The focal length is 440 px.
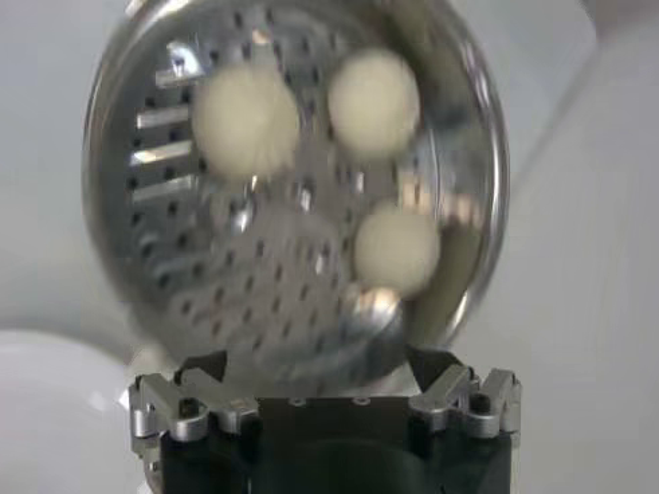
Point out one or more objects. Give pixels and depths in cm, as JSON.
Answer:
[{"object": "steamer", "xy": [294, 189], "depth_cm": 34.1}]

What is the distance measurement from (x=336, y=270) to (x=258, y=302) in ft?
0.228

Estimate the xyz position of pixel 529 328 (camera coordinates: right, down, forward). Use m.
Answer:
(0.226, 0.093, 0.516)

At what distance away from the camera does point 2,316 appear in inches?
14.58

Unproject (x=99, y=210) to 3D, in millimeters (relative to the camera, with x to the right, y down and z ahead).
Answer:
(-145, -23, 270)

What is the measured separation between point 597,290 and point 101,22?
56.7 centimetres

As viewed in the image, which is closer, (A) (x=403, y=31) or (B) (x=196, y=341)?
(B) (x=196, y=341)

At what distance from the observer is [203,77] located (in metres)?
0.302

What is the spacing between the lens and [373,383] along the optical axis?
1.030ft

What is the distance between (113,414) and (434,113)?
1.317 feet

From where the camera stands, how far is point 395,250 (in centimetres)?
33.9

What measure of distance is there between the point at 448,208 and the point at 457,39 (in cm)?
12.8

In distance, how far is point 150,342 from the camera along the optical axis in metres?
0.295

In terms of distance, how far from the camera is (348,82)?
329 mm

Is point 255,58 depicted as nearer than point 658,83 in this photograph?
Yes

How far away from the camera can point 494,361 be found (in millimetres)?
522

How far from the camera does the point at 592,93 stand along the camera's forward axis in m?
0.683

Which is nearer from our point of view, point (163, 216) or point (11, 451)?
point (163, 216)
